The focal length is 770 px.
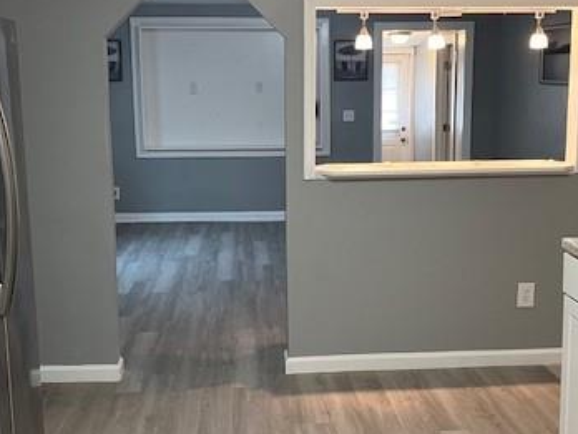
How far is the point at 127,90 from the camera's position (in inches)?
309

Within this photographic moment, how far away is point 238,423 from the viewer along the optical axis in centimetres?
353

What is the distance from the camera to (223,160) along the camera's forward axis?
8026mm

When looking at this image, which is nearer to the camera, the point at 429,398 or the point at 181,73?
the point at 429,398

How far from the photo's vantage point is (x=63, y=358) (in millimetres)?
3986

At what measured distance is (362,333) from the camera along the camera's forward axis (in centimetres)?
407

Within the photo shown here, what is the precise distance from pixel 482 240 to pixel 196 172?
4510mm

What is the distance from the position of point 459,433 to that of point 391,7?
2.04 metres

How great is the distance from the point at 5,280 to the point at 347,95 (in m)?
5.53

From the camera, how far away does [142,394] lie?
3.85m

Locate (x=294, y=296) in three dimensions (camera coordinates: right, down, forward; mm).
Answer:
(31, 411, 3992)

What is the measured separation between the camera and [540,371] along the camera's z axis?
4.06 meters

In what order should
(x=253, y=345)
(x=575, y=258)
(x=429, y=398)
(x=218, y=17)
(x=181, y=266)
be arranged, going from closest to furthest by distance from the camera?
1. (x=575, y=258)
2. (x=429, y=398)
3. (x=253, y=345)
4. (x=181, y=266)
5. (x=218, y=17)

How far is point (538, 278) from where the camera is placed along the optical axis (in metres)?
4.08

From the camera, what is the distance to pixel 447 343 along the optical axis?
13.5ft

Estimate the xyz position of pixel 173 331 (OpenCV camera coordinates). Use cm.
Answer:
(-72, 71, 481)

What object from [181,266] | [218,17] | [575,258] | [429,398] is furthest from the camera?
[218,17]

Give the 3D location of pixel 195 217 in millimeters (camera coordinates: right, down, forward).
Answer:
(-984, -1, 8114)

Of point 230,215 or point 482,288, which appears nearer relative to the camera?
point 482,288

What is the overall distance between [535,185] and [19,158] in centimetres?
254

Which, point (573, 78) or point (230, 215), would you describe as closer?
point (573, 78)

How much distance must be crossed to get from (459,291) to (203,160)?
4.44m

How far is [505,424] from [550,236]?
3.60ft
